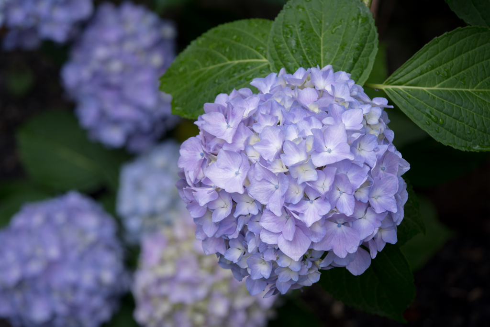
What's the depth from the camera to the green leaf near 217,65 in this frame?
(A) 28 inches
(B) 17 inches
(B) 17 inches
